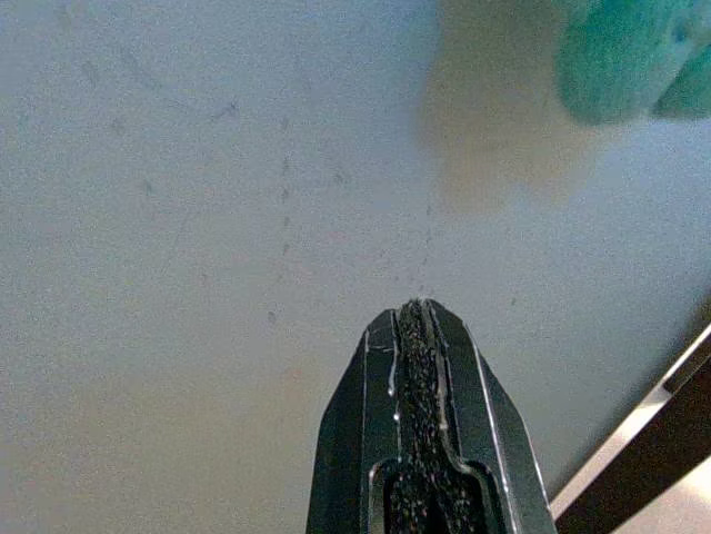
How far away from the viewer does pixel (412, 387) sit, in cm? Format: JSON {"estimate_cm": 7.7}
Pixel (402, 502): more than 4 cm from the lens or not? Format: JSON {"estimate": true}
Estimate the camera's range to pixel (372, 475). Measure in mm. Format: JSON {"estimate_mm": 65}
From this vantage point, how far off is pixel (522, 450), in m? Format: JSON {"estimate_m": 0.067}
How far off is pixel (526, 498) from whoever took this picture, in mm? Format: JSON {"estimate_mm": 61}
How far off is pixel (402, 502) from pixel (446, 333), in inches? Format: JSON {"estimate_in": 1.3}
